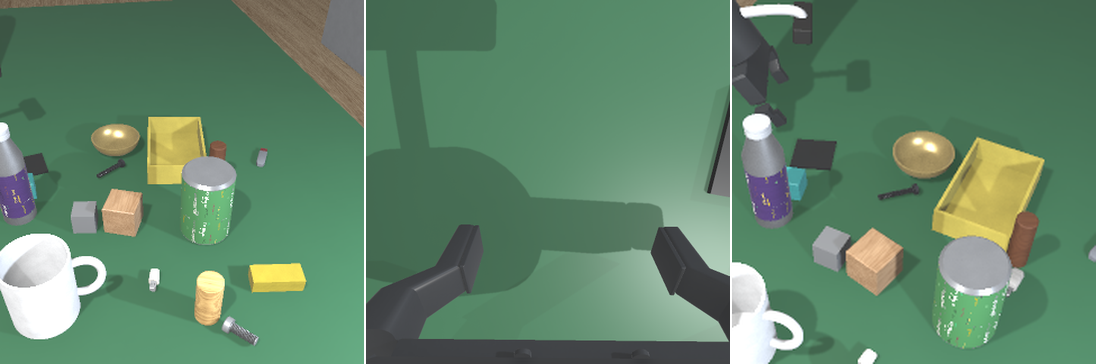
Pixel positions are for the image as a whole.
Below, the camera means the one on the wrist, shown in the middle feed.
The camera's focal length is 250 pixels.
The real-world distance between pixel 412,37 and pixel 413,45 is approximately 0.4 centimetres.
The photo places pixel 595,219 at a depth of 13.8 centimetres.
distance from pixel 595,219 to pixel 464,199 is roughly 7.7 centimetres
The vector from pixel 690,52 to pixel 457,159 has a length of 13.7 centimetres.
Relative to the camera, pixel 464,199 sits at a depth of 14.4 centimetres.
